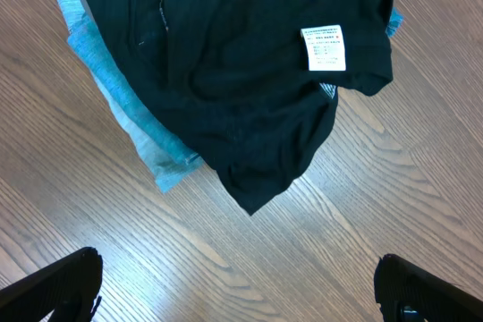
To fit around the small white tag @ (324, 37), the fingers should spread 0.024 meters.
The range from the camera to the small white tag @ (324, 37) is 0.188 meters.
The range from the camera to the black fabric @ (220, 79) is 0.204 meters.
